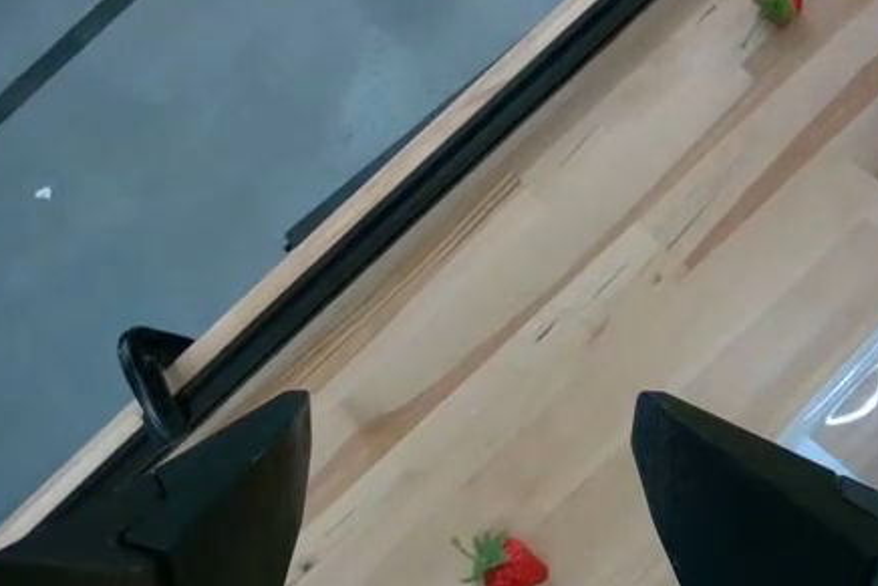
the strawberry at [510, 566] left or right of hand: Right
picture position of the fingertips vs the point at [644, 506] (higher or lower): Higher
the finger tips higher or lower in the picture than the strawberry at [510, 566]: Higher
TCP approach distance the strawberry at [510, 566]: 18.2 cm
